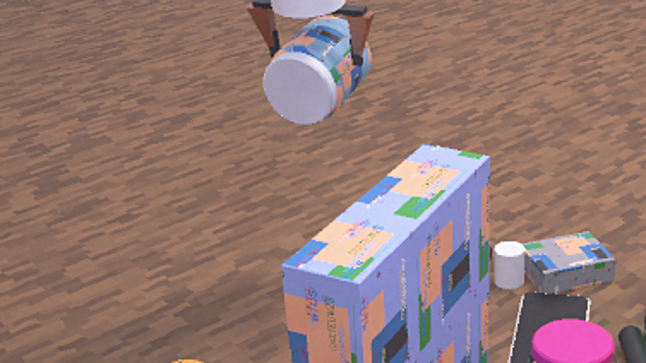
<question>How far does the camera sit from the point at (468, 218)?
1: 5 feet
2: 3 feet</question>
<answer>2</answer>
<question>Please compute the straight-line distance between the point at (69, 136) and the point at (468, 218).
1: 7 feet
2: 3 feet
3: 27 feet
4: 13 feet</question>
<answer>2</answer>
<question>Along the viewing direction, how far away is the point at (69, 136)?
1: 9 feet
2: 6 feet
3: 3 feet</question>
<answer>2</answer>
